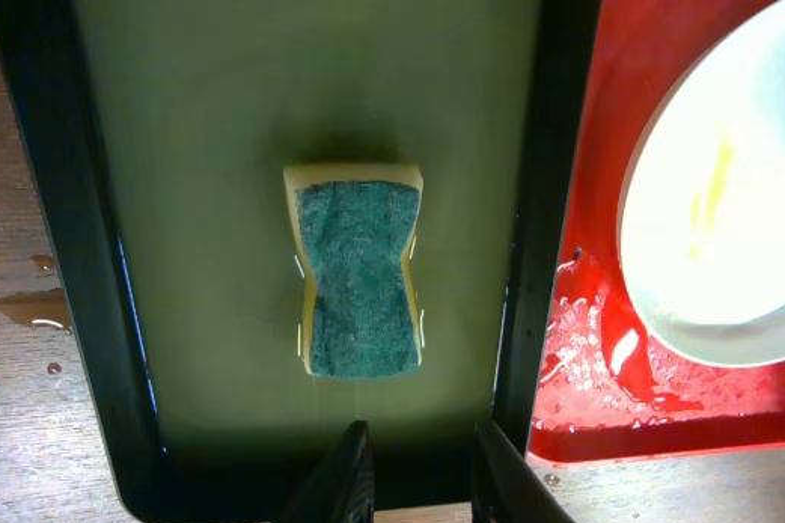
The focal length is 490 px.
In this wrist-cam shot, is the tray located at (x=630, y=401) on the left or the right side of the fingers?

Right

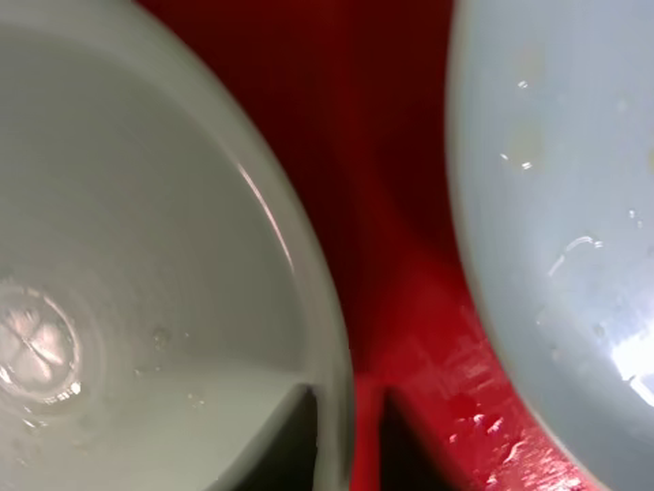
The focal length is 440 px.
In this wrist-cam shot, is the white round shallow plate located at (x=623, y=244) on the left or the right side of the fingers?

Right

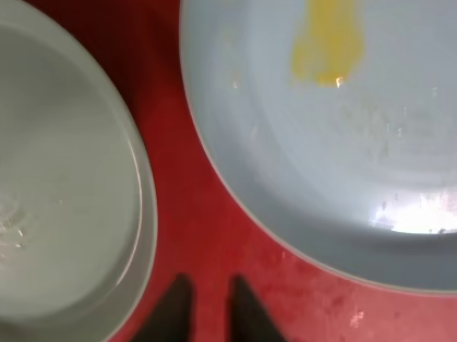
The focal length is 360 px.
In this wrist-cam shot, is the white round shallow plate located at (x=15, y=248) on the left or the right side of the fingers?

Left

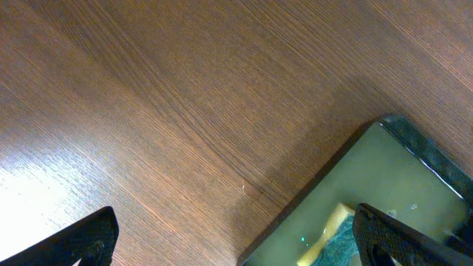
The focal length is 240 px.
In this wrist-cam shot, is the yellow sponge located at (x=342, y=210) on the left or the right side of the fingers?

Right

